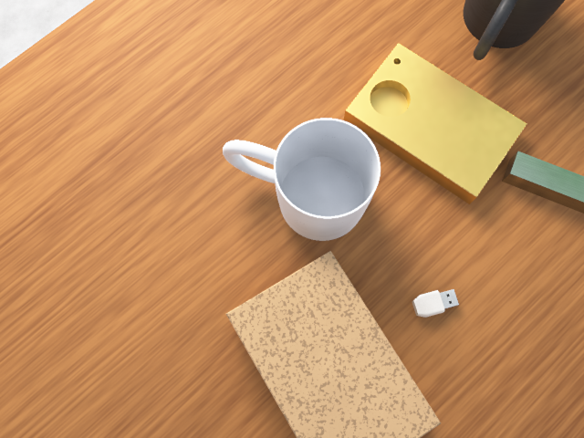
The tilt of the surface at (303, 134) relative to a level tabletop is 89 deg.
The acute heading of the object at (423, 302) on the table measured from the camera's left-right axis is 15 deg.
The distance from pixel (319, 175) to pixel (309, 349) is 13.9 cm.
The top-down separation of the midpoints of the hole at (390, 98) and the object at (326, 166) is 9.4 cm.
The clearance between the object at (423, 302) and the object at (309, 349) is 3.5 cm.
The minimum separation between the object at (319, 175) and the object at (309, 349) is 1.6 cm.
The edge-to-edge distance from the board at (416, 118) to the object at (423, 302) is 7.0 cm.
